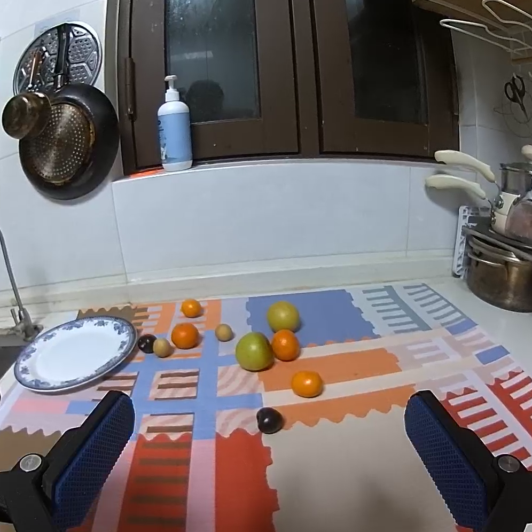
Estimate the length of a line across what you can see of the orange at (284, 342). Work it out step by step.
Real span ≈ 4.3 cm
Edges: (279, 330), (291, 361)
Span in pixels = √((291 − 279)² + (361 − 330)²) = 33 px
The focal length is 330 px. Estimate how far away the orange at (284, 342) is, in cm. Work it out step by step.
Depth = focal length × real span / span in pixels = 330 × 4.3 / 33 = 43.0 cm
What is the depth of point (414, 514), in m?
0.209
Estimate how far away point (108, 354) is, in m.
0.446
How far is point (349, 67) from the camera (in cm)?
55.1
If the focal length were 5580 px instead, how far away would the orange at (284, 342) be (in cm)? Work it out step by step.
Depth = focal length × real span / span in pixels = 5580 × 4.3 / 33 = 727.1 cm
